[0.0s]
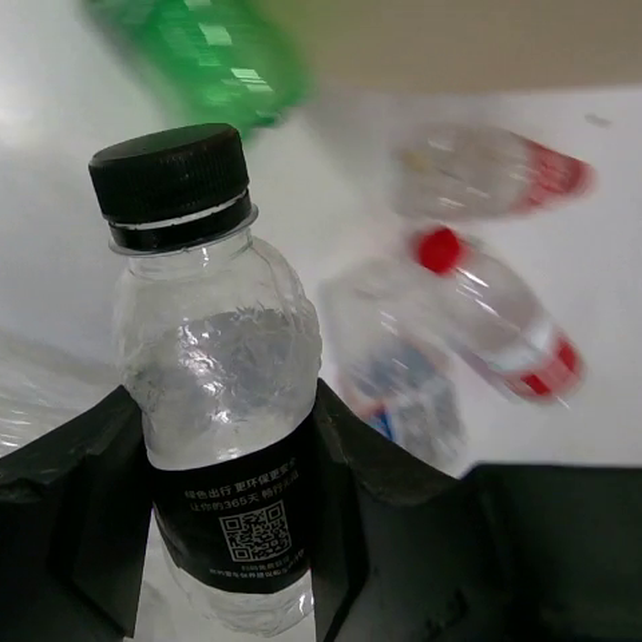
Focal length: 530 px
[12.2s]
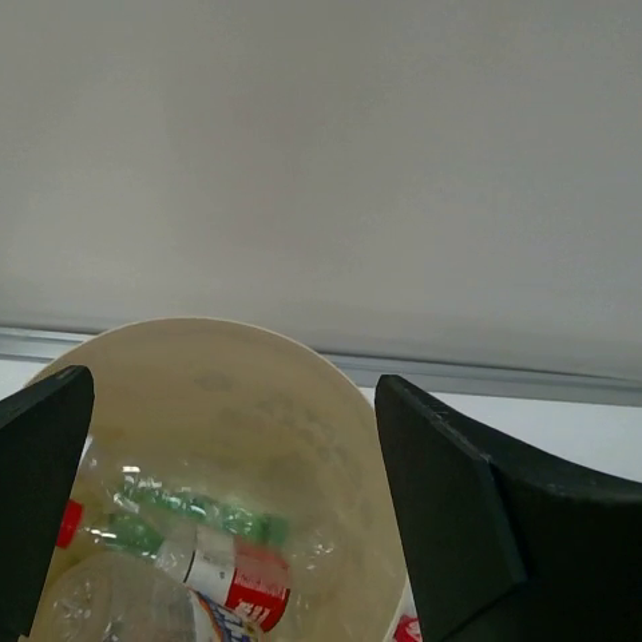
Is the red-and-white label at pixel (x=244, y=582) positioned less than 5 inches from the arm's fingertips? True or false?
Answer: false
